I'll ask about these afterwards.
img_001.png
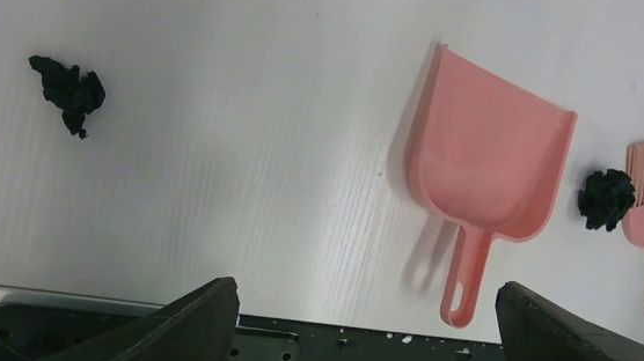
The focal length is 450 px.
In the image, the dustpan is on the right.
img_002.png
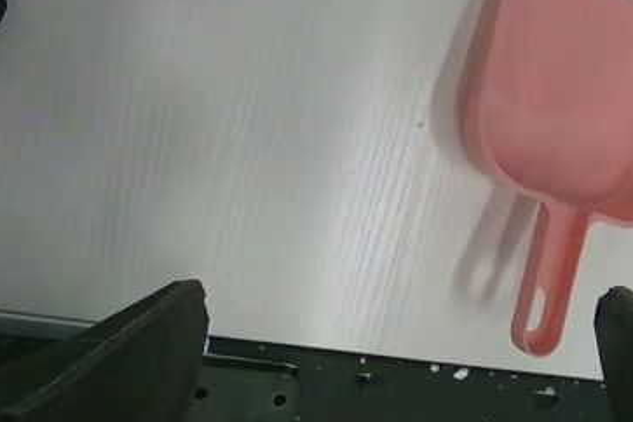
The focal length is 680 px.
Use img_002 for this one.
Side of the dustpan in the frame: right.
